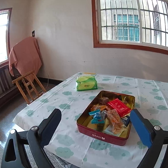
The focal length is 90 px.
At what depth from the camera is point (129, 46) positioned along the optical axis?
1.110m

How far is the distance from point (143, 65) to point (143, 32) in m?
0.596

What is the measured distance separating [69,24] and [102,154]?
1.866 meters

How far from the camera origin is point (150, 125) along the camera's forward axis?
0.204ft

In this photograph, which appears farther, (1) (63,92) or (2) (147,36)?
(2) (147,36)

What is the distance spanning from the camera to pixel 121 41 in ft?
4.003

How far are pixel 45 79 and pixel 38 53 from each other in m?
0.738

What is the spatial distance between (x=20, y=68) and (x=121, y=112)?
2.201 m

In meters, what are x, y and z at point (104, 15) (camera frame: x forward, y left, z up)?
(1.238, -0.332, 1.267)

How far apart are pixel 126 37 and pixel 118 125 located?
58.66 inches

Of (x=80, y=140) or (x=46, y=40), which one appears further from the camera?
(x=46, y=40)

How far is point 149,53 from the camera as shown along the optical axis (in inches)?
39.04

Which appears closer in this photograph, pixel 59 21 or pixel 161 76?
pixel 161 76

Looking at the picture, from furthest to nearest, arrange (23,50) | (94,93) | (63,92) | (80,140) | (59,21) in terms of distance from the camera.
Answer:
(23,50) > (59,21) > (63,92) > (94,93) > (80,140)

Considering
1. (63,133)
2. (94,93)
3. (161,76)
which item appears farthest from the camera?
(161,76)

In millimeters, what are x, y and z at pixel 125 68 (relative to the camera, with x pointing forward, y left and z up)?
(1266, -648, 243)

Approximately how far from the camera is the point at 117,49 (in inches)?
48.05

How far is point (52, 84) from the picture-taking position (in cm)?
225.6

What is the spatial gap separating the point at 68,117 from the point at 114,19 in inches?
65.00

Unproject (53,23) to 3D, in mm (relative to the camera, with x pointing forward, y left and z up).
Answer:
(1586, 751, 1348)

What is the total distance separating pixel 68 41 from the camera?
5.209 ft

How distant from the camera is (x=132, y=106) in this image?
1.162ft

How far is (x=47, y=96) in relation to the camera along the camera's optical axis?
53.9 centimetres
